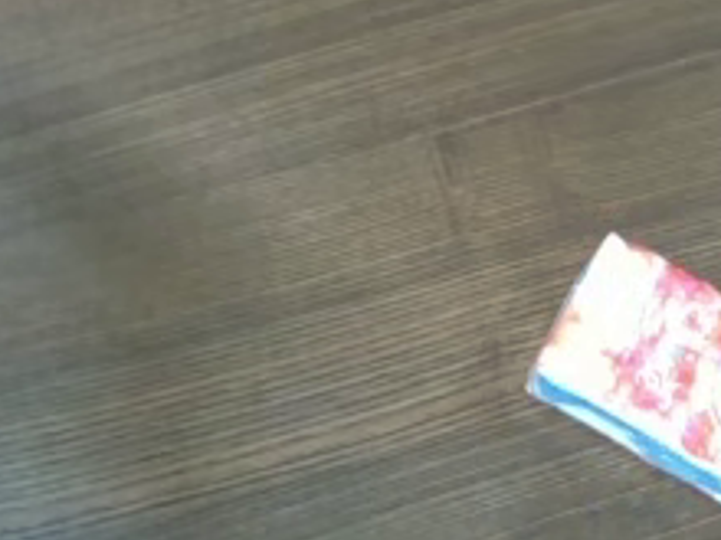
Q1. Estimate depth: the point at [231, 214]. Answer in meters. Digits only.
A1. 0.360

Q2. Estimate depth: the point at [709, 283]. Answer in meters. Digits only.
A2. 0.344

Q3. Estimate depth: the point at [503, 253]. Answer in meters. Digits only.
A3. 0.350

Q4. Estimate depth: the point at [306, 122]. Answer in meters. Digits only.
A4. 0.371

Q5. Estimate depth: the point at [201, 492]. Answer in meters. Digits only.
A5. 0.328

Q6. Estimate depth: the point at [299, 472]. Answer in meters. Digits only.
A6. 0.328

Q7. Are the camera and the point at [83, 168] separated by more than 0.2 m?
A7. yes

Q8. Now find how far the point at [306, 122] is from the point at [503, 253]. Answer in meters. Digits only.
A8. 0.082

